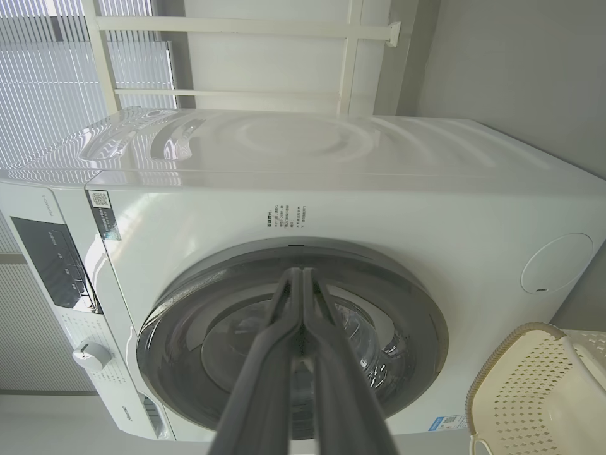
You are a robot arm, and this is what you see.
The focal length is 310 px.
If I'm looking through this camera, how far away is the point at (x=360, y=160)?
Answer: around 43.0 cm
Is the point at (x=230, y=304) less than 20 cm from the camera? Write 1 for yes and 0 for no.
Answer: 0
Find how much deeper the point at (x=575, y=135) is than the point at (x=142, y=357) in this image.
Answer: around 7.2 cm
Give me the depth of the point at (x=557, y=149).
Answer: around 51.4 cm
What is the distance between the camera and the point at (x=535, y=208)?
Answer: around 38.0 cm
